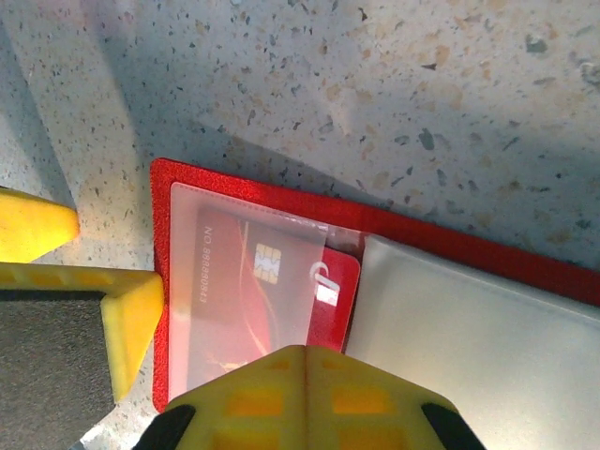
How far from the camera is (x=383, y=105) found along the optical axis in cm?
8.9

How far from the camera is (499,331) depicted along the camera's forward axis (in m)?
0.075

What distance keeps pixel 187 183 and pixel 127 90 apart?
0.060 metres

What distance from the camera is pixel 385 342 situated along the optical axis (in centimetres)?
9.2

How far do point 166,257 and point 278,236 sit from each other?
1.90 inches

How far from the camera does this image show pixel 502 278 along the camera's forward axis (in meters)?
0.077

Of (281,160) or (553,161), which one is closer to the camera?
(553,161)

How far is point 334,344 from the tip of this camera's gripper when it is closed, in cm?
1.3

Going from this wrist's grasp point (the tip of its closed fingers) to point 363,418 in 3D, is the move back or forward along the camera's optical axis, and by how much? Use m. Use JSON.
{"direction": "back", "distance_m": 0.034}

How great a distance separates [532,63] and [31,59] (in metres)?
0.224

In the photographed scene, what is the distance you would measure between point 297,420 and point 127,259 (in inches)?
5.49

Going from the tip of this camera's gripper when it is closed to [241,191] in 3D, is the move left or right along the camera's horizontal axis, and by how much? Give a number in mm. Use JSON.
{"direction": "left", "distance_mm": 19}

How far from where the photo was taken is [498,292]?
0.074 m

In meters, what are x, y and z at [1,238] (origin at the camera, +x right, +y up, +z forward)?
(-0.141, -0.005, 0.171)

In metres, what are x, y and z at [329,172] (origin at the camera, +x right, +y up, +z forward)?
(0.008, 0.015, 0.102)

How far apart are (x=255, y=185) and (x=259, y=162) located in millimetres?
13

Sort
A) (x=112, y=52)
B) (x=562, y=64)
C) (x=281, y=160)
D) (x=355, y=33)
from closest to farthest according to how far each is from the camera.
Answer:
1. (x=562, y=64)
2. (x=355, y=33)
3. (x=281, y=160)
4. (x=112, y=52)

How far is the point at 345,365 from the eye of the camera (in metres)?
0.078

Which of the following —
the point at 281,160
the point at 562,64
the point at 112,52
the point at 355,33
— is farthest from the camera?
the point at 112,52

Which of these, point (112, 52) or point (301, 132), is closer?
point (301, 132)

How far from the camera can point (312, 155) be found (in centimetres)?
10.4

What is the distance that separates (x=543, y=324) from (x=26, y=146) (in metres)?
0.258

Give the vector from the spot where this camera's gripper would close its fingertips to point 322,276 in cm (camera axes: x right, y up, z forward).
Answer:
(0.4, 2.2, 0.8)

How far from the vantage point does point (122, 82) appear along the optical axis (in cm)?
14.7

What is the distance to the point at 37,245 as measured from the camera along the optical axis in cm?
18.3

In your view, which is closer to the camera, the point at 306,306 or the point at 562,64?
the point at 562,64

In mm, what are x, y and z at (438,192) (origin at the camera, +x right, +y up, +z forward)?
(32, 8, 86)
